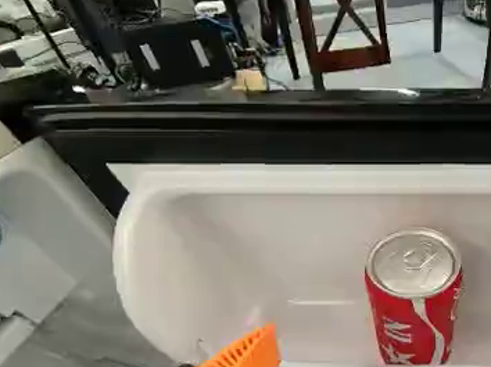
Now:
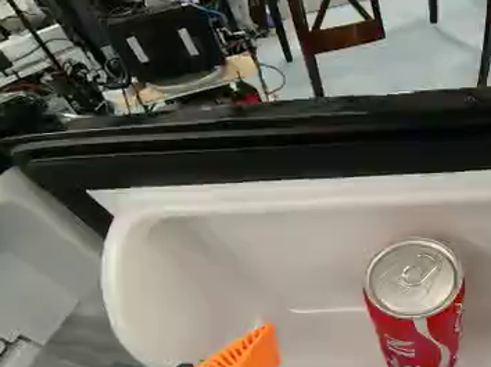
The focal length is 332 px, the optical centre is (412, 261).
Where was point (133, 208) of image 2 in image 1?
[149, 184]
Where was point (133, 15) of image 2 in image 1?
[149, 24]
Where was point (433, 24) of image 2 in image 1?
[436, 53]
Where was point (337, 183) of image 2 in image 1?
[347, 169]
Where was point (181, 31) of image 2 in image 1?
[193, 42]
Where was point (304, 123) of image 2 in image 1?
[319, 110]
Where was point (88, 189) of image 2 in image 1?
[107, 162]
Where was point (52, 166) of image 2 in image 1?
[75, 138]
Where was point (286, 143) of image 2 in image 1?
[302, 127]
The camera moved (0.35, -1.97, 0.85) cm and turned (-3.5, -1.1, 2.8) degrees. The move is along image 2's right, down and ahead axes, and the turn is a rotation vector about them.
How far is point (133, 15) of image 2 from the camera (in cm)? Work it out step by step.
Same point in image 1: (149, 24)
Lens distortion: too large to triangulate
Depth by eye: about 103.8 cm
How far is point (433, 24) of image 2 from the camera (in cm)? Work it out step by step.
Same point in image 1: (436, 53)
Lens distortion: small
With the camera's turn undone = (436, 53) rotated by (3.5, 1.1, -2.8) degrees = (432, 22)
Shift in y = 22 - 24 = -2 px, too small to triangulate
Depth by eye: about 251.0 cm
